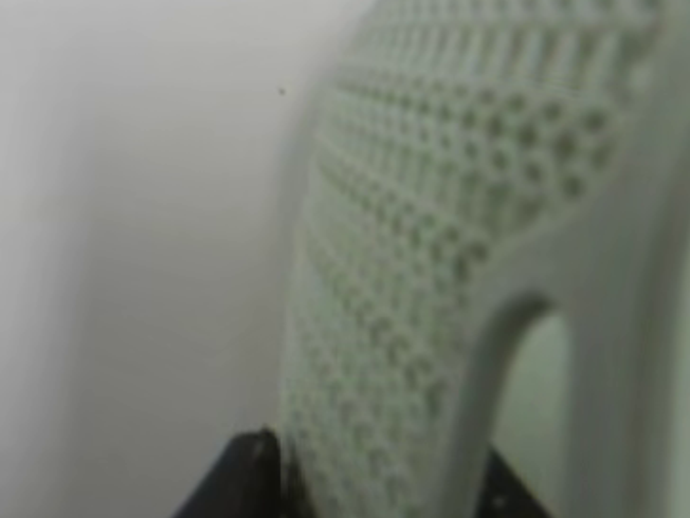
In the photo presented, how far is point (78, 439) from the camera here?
181mm

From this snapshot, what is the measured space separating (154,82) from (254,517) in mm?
101

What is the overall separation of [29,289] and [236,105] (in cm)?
5.2

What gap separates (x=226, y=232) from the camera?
0.18 m

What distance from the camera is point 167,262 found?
0.589ft

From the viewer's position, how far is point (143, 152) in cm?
17.5

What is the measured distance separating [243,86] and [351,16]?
2.5 centimetres

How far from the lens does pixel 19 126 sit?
0.17m

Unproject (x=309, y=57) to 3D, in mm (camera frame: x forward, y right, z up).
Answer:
(180, -7, 39)

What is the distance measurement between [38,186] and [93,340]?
0.03m

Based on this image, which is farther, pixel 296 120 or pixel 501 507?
pixel 296 120

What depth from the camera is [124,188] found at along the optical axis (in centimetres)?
17.5

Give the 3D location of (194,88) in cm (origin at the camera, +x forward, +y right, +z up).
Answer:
(17.5, -2.8, 3.2)

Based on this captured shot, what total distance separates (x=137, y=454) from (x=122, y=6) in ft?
0.28

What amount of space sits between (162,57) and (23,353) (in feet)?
0.20

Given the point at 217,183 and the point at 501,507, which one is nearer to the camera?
the point at 501,507

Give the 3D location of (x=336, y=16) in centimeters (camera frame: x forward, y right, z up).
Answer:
(17.9, -0.2, 4.7)

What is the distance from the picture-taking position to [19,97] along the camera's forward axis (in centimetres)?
16.8

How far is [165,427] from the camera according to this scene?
18.5 centimetres

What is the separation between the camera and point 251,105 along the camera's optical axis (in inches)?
7.02
